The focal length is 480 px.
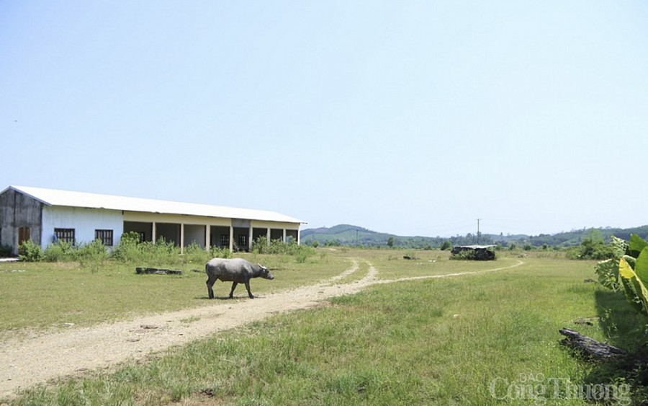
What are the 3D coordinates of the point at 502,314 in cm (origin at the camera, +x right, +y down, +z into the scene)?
(432, 268, 1153)

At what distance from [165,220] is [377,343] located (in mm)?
34641

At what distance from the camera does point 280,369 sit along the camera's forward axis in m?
7.25

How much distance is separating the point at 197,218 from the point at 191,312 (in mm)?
32067

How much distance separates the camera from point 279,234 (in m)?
56.7

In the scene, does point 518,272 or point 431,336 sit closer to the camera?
point 431,336

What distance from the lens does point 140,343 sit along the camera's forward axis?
29.1ft

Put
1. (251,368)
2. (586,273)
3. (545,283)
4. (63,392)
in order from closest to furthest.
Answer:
1. (63,392)
2. (251,368)
3. (545,283)
4. (586,273)

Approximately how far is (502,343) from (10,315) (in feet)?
37.2

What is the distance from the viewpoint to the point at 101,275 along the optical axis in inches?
868

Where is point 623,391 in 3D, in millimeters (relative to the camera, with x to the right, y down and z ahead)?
(3604, 2258, 5723)

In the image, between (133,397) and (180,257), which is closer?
(133,397)

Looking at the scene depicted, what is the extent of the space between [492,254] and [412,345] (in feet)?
152

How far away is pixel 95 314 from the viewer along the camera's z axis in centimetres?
1209

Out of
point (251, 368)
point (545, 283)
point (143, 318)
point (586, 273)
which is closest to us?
point (251, 368)

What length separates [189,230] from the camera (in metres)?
47.3

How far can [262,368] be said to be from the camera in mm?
7223

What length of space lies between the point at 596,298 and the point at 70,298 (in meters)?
16.2

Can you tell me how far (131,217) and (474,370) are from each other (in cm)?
3527

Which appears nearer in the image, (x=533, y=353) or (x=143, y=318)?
(x=533, y=353)

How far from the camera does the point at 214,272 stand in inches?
625

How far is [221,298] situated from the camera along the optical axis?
15.8 metres

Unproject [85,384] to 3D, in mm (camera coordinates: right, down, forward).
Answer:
(-3181, 2409, 6348)
